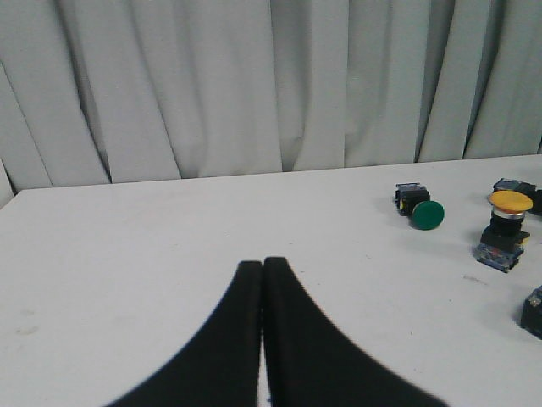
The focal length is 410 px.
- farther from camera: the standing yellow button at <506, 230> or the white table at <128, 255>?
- The white table
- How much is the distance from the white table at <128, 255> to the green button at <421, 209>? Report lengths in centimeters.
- About 37.3 cm
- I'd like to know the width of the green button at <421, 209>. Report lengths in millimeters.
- About 38 mm
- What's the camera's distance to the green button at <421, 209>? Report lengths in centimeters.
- About 52.2 cm
